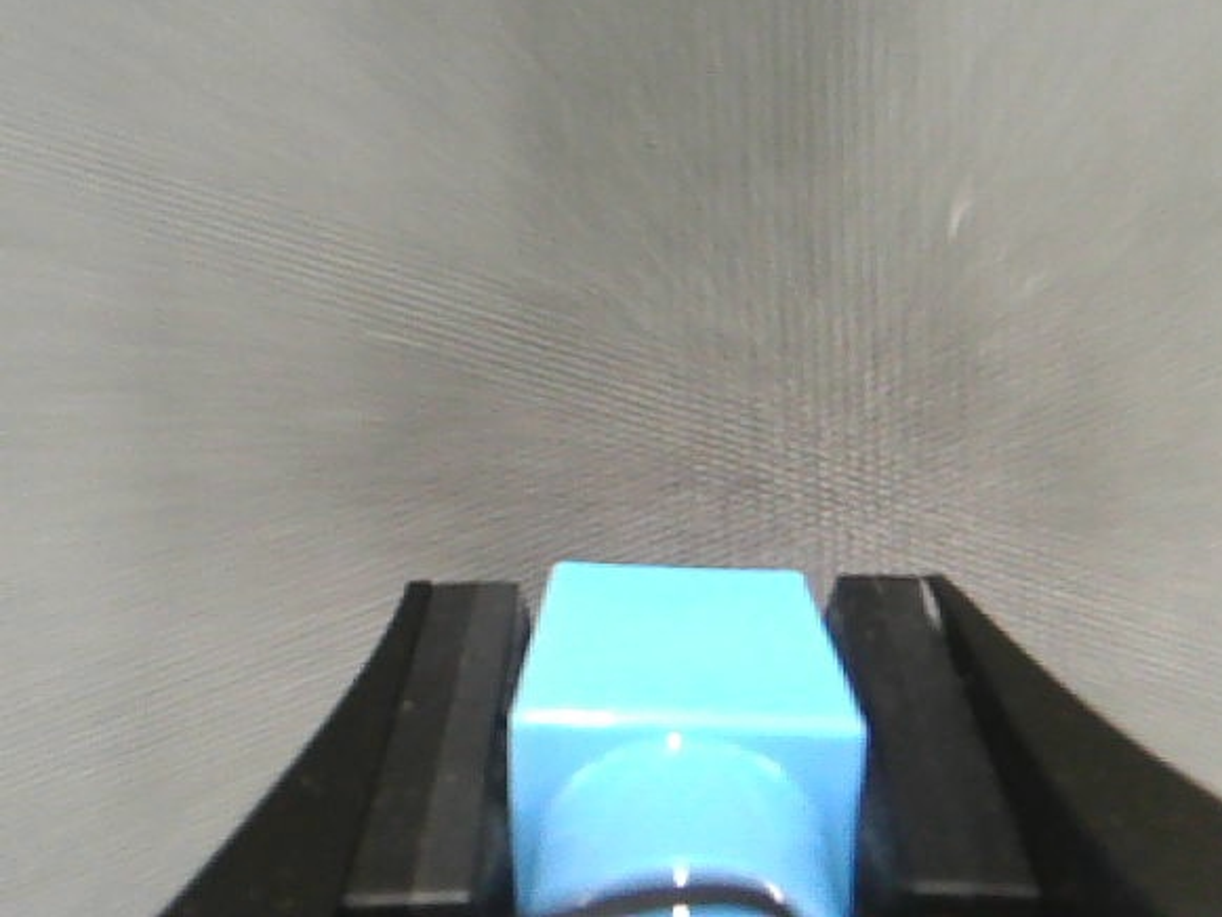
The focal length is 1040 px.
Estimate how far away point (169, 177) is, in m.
0.181
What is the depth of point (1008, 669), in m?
0.090
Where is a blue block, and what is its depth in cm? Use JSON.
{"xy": [688, 726], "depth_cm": 8.3}
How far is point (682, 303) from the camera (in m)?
0.173
